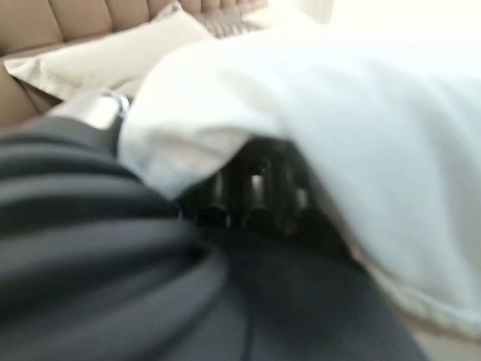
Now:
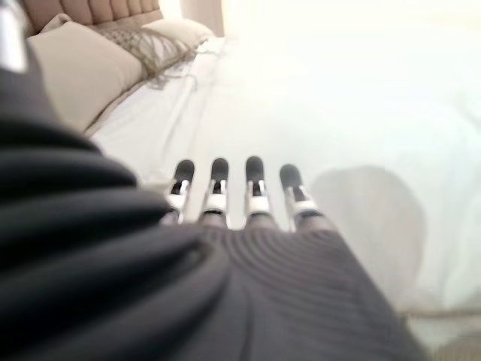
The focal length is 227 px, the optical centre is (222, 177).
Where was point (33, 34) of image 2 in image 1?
[147, 19]
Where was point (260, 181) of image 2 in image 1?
moved
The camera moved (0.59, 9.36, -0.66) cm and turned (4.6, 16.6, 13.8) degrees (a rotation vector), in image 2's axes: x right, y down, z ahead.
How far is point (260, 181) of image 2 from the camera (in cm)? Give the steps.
Same point in image 1: it moved, so can't triangulate
Depth: about 12.1 cm
